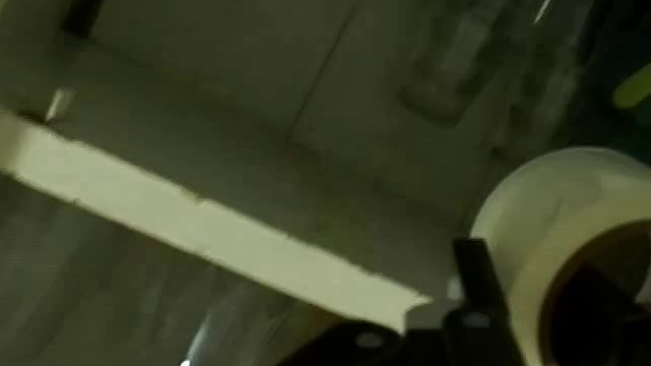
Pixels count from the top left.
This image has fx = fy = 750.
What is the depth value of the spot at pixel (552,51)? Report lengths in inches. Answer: roughly 21.3in
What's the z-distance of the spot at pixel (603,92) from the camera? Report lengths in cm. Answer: roughly 54.3cm
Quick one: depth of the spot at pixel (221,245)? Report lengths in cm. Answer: roughly 28.1cm
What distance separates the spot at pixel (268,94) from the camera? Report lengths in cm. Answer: roughly 56.5cm
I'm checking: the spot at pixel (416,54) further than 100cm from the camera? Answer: no
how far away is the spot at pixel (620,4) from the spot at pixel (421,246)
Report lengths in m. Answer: roughly 0.241m
